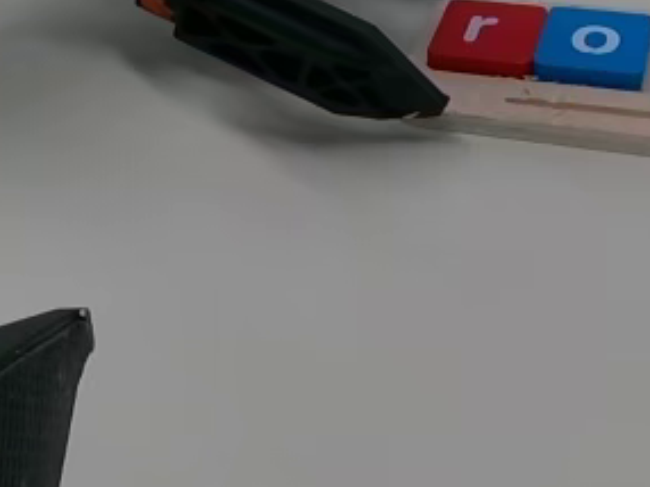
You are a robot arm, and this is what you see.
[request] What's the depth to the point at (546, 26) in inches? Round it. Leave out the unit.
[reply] 10
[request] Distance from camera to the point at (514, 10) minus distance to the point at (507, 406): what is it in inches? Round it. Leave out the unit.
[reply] 3
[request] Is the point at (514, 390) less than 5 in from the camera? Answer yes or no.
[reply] No
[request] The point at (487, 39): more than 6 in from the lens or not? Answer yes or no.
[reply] Yes
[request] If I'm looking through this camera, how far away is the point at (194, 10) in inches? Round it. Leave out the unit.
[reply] 10
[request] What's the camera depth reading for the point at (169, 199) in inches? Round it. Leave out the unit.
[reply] 10
